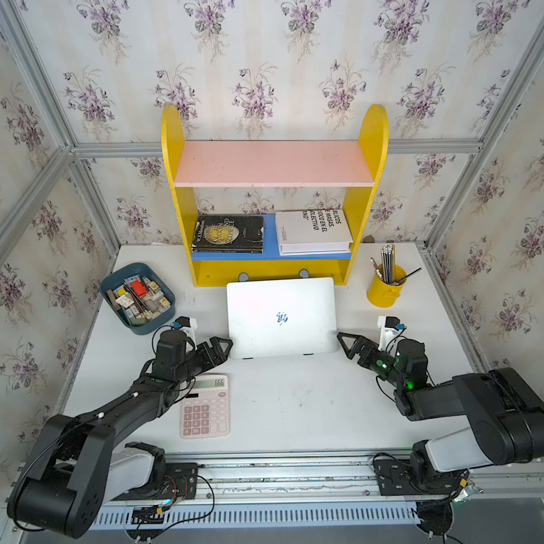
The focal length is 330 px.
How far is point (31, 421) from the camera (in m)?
0.815
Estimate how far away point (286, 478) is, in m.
0.763
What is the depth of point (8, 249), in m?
0.699
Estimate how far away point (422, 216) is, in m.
1.206
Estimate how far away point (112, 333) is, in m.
0.986
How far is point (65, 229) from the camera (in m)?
0.969
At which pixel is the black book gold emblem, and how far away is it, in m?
(213, 233), 1.042 m
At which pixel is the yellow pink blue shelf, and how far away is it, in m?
(191, 165), 0.852 m
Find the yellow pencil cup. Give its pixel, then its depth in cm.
(382, 294), 100.1 cm
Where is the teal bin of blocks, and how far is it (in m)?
(138, 295), 1.044 m
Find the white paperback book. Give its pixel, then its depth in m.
(297, 232), 1.011 m
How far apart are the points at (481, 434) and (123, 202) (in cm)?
113.8
